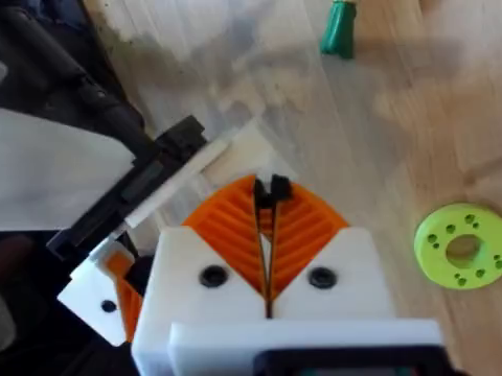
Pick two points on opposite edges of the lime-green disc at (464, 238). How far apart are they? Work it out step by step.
Actual size ≈ 8.7 cm
Edges: (464, 204), (464, 288)
Apparent size = 288 − 204 = 84 px
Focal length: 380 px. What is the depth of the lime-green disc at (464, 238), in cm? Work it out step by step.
Depth = focal length × actual size ÷ apparent size = 380 × 8.7 ÷ 84 = 39.4 cm
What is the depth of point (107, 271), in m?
0.243
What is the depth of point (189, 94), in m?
0.391
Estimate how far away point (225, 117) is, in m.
0.392
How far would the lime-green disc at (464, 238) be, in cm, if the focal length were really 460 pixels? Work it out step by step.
Depth = focal length × actual size ÷ apparent size = 460 × 8.7 ÷ 84 = 47.6 cm
